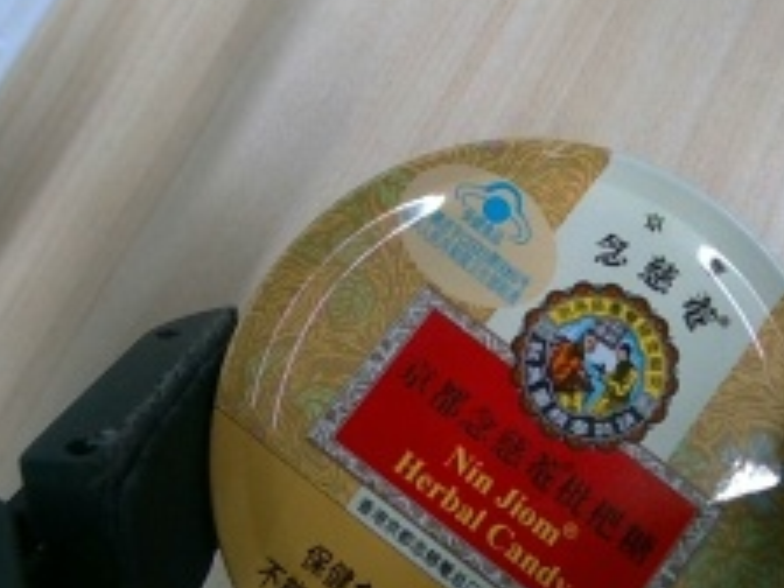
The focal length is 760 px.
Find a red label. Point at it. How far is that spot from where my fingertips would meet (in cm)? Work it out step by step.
Where the fingertips would meet: pixel (513, 358), depth ≈ 11.4 cm
Red label: pixel (565, 509), depth ≈ 7.9 cm
Ahead = object depth - fingertip depth = 7.9 - 11.4 = -3.5 cm
Right of the fingertips ≈ 0.3 cm
Down from the fingertips ≈ 1.3 cm
Total distance = sqrt(ahead^2 + right^2 + down^2) = sqrt((-3.5)^2 + 0.3^2 + 1.3^2) = 3.7 cm
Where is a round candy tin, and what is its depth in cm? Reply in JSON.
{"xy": [533, 449], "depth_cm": 7.9}
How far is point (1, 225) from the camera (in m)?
0.14
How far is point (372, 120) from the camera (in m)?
0.14
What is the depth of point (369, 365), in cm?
8.0
